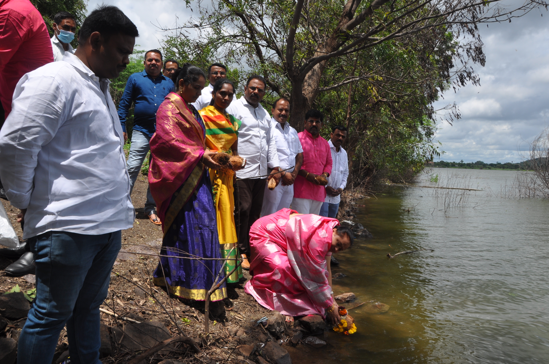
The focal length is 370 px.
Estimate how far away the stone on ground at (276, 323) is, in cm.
324.4
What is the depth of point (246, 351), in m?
2.672
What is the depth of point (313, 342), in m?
3.244
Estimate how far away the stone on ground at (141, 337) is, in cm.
243.8
